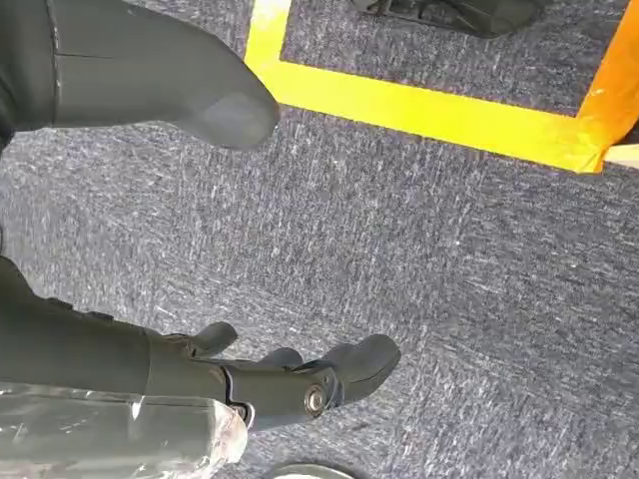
Say how far the spot at pixel (502, 326) is from the spot at pixel (511, 355). Report lengths in metres. Digits only.
=> 0.044
What's the spatial distance between the spot at pixel (574, 316) and the spot at pixel (287, 169) (metres)? Digits only.
=> 0.450
The spot at pixel (287, 169) and the spot at pixel (596, 45): which is further from the camera?
=> spot at pixel (287, 169)
